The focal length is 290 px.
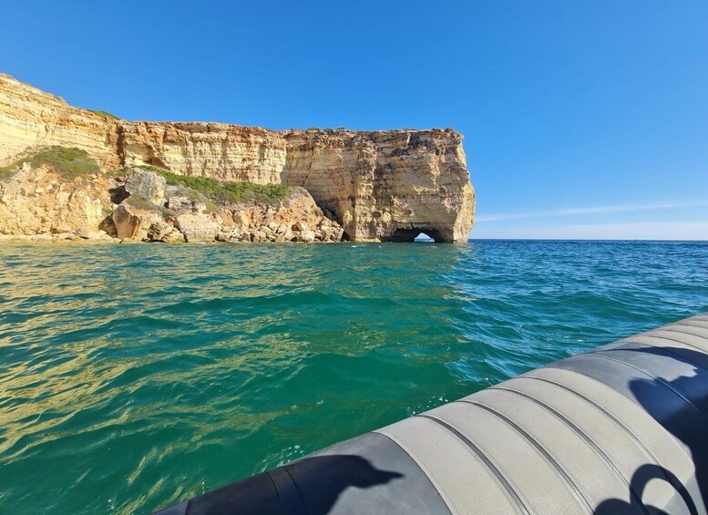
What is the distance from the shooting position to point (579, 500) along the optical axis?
1.12 m

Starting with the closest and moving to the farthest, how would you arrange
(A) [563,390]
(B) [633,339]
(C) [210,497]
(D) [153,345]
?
1. (C) [210,497]
2. (A) [563,390]
3. (B) [633,339]
4. (D) [153,345]

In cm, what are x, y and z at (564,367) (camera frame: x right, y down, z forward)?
(138, 72, 192)

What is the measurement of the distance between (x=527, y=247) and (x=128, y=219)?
52.2 metres

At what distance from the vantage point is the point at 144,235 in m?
25.9

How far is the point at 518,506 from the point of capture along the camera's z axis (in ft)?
3.46

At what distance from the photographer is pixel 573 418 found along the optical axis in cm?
141

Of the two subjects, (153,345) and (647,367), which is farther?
(153,345)

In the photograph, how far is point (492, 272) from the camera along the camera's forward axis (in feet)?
41.4

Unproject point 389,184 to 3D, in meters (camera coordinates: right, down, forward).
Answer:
(4.91, -10.07, 40.41)

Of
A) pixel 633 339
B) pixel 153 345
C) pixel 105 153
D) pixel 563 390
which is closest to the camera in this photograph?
pixel 563 390

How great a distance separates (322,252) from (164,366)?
17989 millimetres

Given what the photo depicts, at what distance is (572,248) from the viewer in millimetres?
43156

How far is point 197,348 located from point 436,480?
3985 mm

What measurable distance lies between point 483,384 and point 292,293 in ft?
17.1

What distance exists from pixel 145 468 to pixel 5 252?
68.7ft

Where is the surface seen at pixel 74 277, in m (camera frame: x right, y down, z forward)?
(-8.52, 0.61, 8.91)

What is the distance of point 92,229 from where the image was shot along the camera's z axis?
25797 mm

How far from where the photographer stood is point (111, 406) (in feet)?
9.20

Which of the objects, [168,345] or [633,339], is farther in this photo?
[168,345]

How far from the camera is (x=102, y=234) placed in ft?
82.6

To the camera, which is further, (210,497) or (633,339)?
(633,339)

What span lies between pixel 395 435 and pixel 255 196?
38.2m
